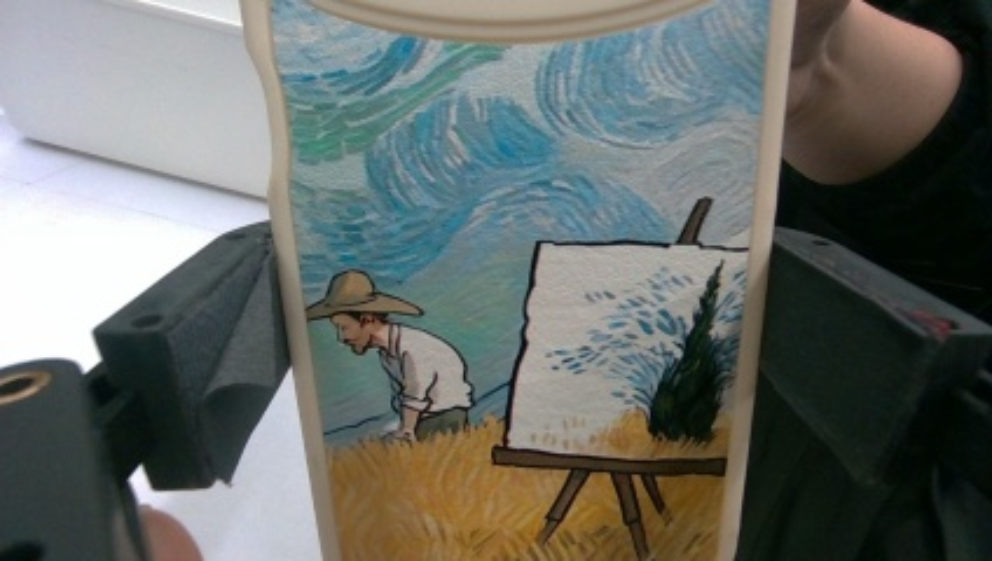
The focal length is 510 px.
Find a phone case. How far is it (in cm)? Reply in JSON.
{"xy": [525, 146], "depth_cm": 7.2}
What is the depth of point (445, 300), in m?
0.077
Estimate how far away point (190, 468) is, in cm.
6.5
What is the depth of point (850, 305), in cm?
6.6
